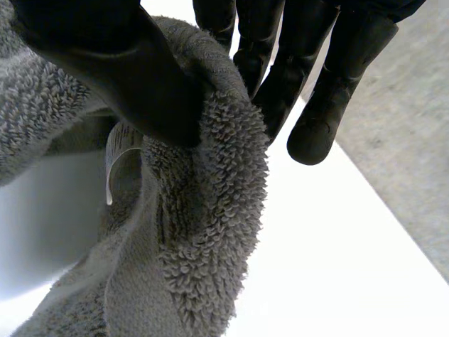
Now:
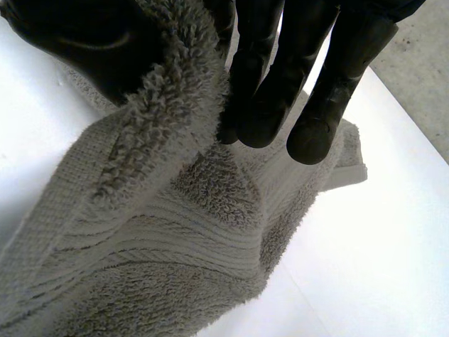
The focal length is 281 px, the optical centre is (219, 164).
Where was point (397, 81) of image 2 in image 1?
[372, 172]
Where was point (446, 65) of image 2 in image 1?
[411, 164]
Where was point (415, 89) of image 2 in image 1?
[388, 181]
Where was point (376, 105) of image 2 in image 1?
[349, 198]
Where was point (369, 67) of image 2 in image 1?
[348, 157]
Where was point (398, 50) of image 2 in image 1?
[371, 147]
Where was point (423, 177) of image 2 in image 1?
[389, 269]
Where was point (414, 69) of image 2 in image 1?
[385, 164]
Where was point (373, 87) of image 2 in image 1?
[348, 178]
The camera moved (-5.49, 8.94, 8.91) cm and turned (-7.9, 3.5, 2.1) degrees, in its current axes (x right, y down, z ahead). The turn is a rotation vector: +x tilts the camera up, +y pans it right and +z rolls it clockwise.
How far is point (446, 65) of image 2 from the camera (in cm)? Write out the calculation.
Match in image 1: (411, 164)
Lens distortion: small
With the camera's turn undone = (411, 164) rotated by (7.9, -3.5, -2.1) degrees = (388, 119)
Shift in x = 388 − 446 = -58 px
Pixels from centre = 388 − 219 = 169 px
Depth = (focal length × move right − pixels from centre × move ahead) / shift = (281 × (-5.49) − 169 × 8.91) / (-58) = (-1542.69 − 1505.79) / (-58) = -3048.48 / (-58) = 52.6 cm
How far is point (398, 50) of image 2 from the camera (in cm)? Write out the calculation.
Match in image 1: (371, 147)
Lens distortion: small
With the camera's turn undone = (371, 147) rotated by (7.9, -3.5, -2.1) degrees = (351, 103)
Shift in y = 103 − 50 = 53 px
Pixels from centre = 103 − 164 = -61 px
Depth = (focal length × move down − pixels from centre × move ahead) / shift = (281 × 8.94 − (-61) × 8.91) / 53 = (2512.14 − (-543.51)) / 53 = 3055.65 / 53 = 57.7 cm
